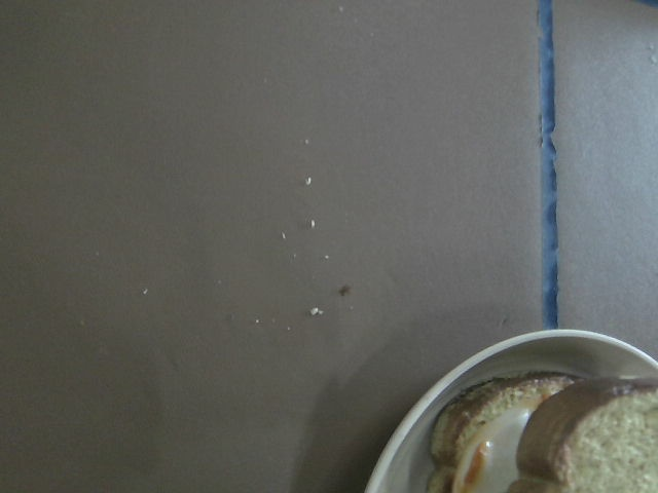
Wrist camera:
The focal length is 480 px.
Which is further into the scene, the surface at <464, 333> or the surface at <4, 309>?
surface at <464, 333>
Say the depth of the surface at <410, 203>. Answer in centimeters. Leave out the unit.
22.6
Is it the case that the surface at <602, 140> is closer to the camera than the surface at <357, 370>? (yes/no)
no
